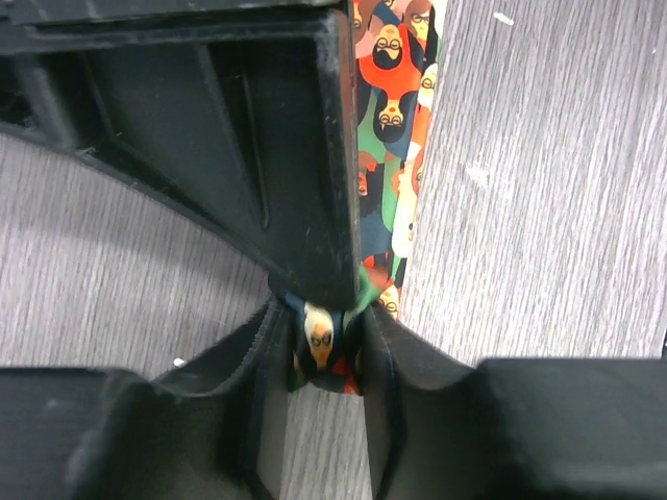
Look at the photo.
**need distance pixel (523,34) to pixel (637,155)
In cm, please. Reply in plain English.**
About 6.9 cm apart.

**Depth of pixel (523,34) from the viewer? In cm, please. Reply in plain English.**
The camera is 16.4 cm from pixel (523,34).

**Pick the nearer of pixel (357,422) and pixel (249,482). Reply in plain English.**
That would be pixel (249,482).

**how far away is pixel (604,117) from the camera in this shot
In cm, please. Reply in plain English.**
It's 16.6 cm away.

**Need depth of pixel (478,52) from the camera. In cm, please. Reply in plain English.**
Pixel (478,52) sits about 16.3 cm away.

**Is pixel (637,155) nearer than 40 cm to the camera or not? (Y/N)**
Y.

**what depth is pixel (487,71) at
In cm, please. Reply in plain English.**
That's 16.3 cm.

